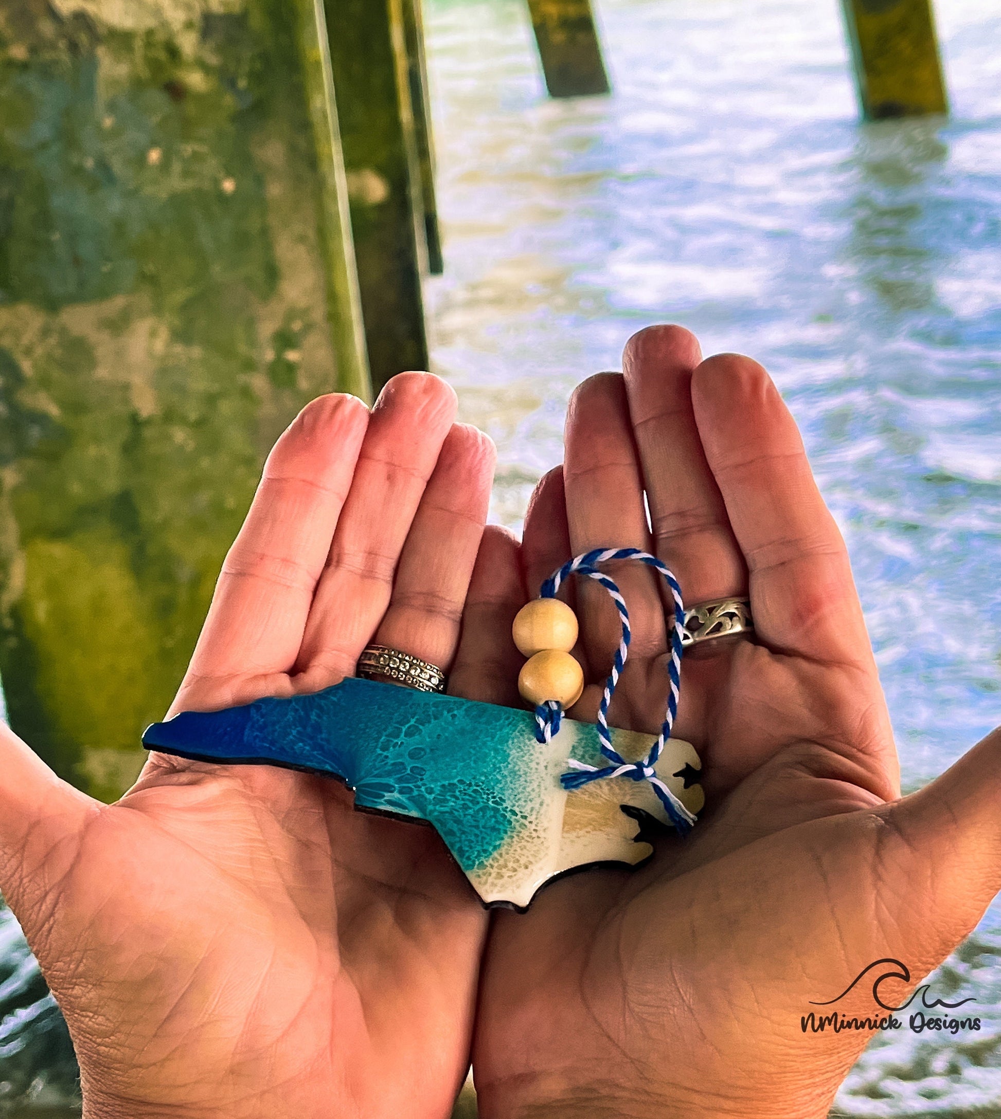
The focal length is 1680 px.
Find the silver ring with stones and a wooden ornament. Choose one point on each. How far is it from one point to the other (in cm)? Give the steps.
Silver ring with stones: at (400, 669), depth: about 38.2 cm
Wooden ornament: at (456, 772), depth: about 35.8 cm
Difference across the image: about 2.4 cm
Depth difference = 38.2 - 35.8 = 2.4 cm
Distance = sqrt(difference across the image^2 + depth difference^2) = sqrt(2.4^2 + 2.4^2) = 3.4 cm
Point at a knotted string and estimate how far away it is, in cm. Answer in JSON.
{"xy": [555, 710], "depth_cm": 36.3}
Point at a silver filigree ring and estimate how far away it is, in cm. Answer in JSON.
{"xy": [717, 620], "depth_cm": 36.4}
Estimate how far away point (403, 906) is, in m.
0.345
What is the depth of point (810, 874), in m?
0.306
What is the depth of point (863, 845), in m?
0.302
